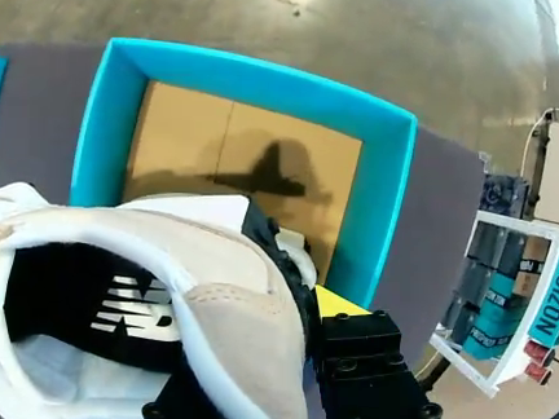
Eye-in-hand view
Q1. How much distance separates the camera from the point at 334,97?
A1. 28.2cm.

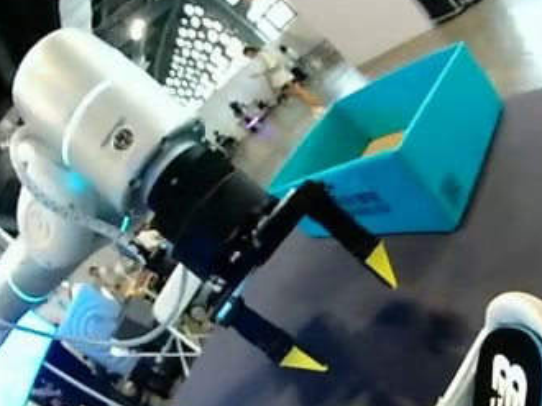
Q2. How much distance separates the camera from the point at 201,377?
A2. 72.8cm.

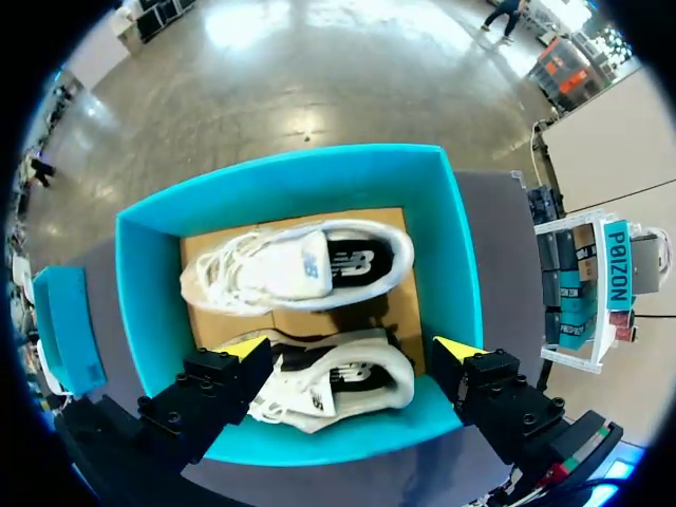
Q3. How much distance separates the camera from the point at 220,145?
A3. 106.1cm.

